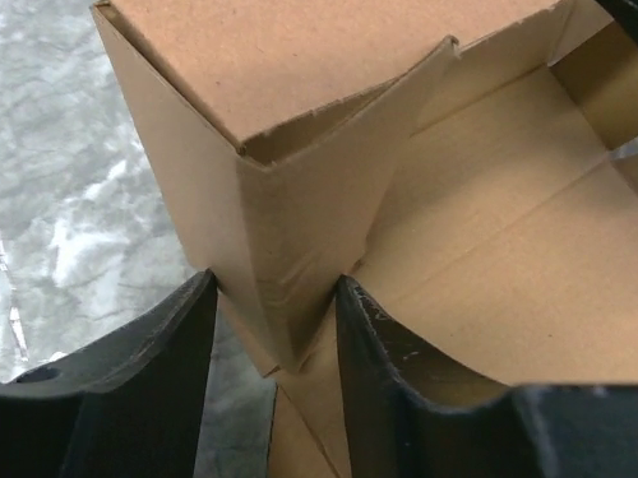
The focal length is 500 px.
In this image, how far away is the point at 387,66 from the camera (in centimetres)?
9.1

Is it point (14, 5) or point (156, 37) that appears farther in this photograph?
point (14, 5)

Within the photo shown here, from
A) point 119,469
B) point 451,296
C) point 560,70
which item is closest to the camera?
point 119,469

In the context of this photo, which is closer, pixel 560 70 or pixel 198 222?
pixel 198 222

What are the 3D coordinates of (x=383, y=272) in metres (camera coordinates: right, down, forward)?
(0.022, 0.011, 0.174)

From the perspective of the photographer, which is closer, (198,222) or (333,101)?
(333,101)

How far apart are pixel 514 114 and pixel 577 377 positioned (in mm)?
105

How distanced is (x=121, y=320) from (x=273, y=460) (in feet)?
0.208

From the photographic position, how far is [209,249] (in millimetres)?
126

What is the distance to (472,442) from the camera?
0.040 m

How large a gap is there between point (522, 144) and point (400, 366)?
0.152 m

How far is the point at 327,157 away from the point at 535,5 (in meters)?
0.057

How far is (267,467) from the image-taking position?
0.494 feet

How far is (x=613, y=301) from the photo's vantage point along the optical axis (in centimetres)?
19.2

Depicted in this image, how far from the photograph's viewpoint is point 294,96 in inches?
3.31

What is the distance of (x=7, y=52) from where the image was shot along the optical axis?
0.563 ft

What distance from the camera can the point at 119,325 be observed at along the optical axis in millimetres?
153

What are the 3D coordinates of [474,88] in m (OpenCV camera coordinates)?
(0.060, -0.059, 0.195)

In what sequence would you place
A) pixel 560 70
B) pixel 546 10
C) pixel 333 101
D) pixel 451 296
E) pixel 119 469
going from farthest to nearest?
pixel 560 70 > pixel 451 296 > pixel 546 10 > pixel 333 101 > pixel 119 469

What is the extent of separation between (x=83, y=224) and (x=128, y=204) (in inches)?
0.61

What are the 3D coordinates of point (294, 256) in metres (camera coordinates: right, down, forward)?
(-0.005, 0.004, 0.107)

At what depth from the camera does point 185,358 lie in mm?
99

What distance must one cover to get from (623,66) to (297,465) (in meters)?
0.187
